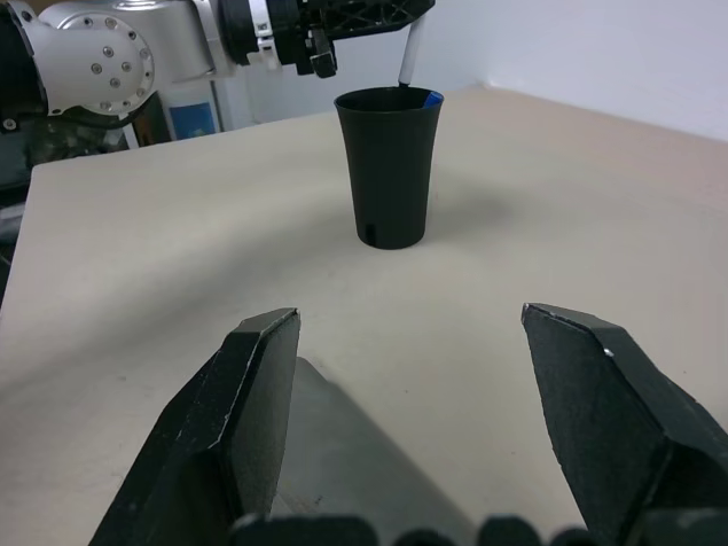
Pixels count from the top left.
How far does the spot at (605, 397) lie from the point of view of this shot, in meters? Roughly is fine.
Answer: 0.07 m.
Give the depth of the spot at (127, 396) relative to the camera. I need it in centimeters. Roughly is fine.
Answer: 25 cm.
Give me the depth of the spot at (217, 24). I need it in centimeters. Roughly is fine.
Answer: 27 cm.
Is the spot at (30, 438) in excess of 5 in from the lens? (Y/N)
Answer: Y.
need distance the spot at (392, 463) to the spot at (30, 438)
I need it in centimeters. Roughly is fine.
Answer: 19 cm.
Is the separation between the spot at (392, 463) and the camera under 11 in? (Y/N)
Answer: Y.
